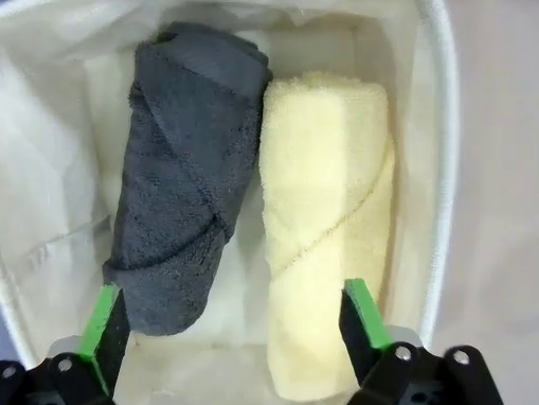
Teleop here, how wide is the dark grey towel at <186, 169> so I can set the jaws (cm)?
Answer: 8
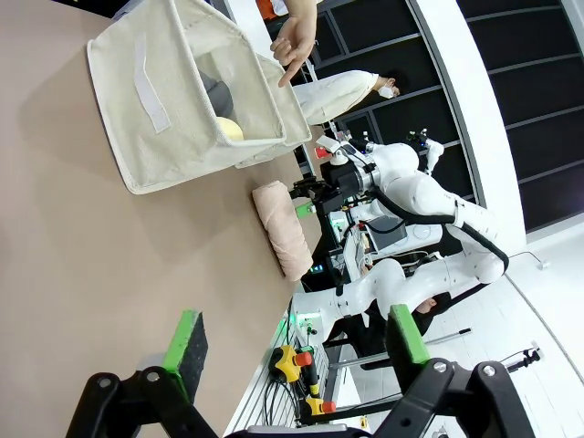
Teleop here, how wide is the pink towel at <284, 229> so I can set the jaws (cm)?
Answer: 8
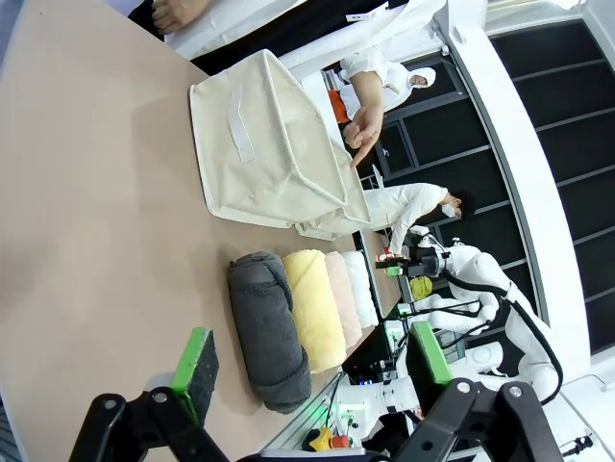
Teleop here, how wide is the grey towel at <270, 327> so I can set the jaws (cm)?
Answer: 7
